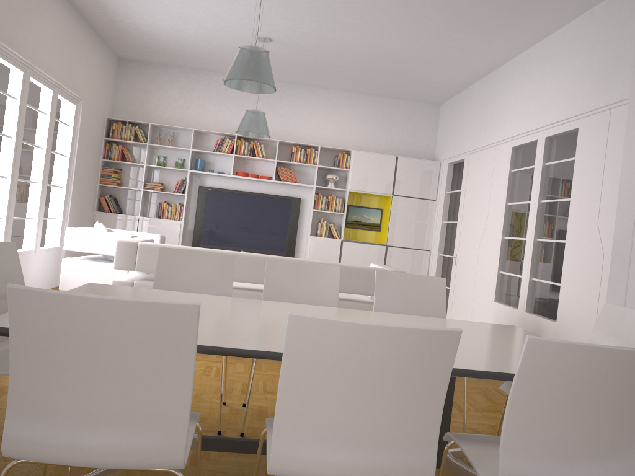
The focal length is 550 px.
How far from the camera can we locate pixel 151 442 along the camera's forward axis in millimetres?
1458

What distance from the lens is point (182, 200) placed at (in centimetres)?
889

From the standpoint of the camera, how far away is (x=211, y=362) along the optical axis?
4342 millimetres

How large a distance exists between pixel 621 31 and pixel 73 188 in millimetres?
6562

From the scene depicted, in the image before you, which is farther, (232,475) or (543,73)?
(543,73)

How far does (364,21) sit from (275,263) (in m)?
3.73

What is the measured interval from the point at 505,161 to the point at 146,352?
19.6 feet

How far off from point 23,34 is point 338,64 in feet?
13.1

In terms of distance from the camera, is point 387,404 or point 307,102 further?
point 307,102

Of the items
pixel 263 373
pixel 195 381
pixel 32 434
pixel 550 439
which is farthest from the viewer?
pixel 263 373

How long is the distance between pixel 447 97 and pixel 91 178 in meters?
5.67

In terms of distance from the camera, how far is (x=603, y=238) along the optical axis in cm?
459

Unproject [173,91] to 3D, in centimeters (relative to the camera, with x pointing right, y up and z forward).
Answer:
(-235, 220, 895)

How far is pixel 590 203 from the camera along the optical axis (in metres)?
4.82

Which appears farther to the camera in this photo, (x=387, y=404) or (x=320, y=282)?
(x=320, y=282)

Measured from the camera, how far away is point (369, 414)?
1.51m

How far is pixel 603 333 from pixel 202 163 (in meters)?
6.93

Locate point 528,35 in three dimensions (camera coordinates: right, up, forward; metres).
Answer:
(2.29, 2.08, 5.96)

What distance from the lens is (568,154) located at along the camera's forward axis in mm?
5341

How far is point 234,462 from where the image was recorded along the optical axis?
2.62 meters

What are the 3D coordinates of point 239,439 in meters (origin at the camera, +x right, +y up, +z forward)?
(-0.34, -0.94, 2.43)

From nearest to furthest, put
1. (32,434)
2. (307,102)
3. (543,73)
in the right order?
(32,434), (543,73), (307,102)

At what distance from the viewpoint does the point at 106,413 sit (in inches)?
56.6
